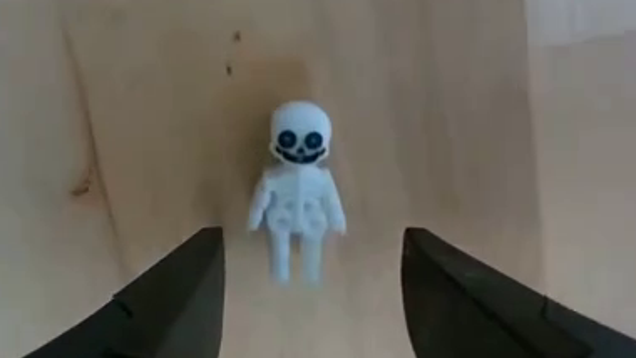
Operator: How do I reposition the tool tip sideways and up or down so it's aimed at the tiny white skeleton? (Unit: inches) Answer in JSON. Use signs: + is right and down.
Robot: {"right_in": -0.2, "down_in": -0.6}
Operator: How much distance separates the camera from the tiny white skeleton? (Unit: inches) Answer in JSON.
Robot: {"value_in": 4.0}
